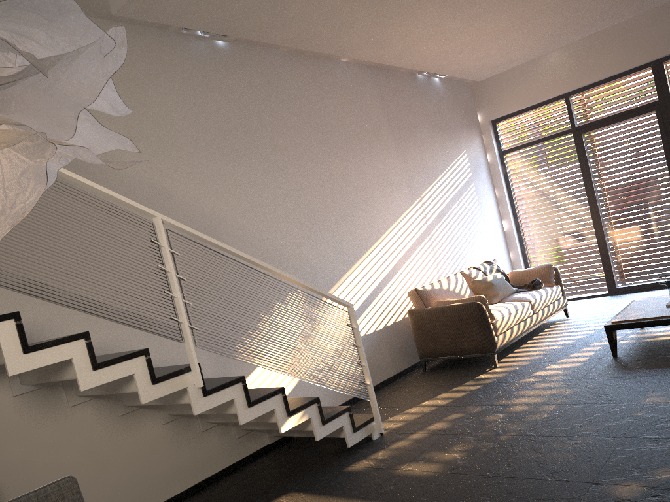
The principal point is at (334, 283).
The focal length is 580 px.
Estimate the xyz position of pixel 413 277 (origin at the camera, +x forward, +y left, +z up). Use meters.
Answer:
(6.81, -0.92, 0.06)

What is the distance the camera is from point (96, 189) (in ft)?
9.89

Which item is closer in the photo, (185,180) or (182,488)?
(182,488)

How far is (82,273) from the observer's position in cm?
288

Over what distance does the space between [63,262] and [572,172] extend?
7.36m

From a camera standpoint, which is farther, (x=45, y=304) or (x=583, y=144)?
(x=583, y=144)

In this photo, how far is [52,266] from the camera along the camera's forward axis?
9.13 ft

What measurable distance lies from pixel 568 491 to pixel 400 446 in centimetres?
144

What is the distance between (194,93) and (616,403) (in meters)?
4.01

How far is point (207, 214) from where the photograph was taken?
471 cm

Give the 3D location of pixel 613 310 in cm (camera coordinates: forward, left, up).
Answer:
(714, -343, -34)

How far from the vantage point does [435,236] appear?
7.33m

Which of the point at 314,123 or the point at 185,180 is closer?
the point at 185,180

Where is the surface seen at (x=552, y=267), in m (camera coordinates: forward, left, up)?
(7.23, -2.72, 0.19)

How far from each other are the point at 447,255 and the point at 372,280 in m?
1.67

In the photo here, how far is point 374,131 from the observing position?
6687mm

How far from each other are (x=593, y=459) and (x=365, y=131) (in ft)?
14.6

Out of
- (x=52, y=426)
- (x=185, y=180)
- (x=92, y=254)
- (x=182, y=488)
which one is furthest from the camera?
(x=185, y=180)

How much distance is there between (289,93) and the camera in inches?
224

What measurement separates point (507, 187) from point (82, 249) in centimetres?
722

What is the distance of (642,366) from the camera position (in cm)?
465

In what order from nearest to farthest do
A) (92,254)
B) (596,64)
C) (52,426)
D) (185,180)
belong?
1. (92,254)
2. (52,426)
3. (185,180)
4. (596,64)

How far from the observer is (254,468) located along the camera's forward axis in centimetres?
447
